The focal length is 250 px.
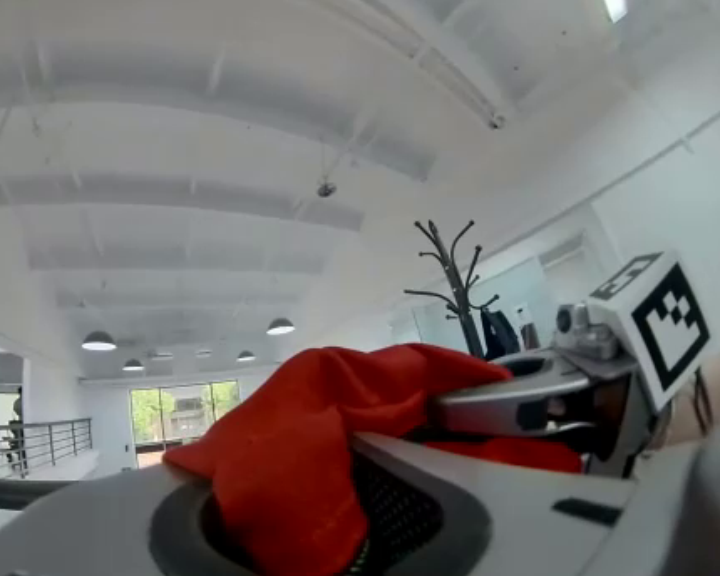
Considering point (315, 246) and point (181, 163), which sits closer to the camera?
point (181, 163)

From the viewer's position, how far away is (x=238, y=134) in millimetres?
2278

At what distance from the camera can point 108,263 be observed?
113.94 inches

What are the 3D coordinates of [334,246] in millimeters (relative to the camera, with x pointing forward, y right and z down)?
(4953, -498, -815)

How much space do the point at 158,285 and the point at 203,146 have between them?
3167 mm

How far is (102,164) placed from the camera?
5.880 feet

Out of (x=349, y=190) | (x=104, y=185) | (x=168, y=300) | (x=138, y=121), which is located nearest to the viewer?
(x=138, y=121)

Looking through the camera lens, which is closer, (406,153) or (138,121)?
(138,121)

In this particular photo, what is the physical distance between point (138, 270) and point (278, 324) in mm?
2736

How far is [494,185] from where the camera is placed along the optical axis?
287.4cm

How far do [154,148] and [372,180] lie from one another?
2.78 m

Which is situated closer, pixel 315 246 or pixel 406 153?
pixel 406 153

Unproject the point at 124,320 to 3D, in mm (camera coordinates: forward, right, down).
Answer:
(4125, -5209, 680)

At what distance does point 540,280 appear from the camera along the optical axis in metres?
3.96

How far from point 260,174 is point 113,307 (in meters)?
4.16

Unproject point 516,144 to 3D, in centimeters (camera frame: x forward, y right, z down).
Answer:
(260.2, 185.0, -163.7)

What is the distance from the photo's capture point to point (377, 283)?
4.48 m

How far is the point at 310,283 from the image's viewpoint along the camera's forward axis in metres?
5.71

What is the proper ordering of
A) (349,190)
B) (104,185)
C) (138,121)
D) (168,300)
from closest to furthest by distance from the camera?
1. (138,121)
2. (104,185)
3. (349,190)
4. (168,300)

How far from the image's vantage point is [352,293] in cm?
494.7

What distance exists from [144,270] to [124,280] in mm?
629

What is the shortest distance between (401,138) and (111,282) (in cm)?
528.2

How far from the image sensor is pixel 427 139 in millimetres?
2964
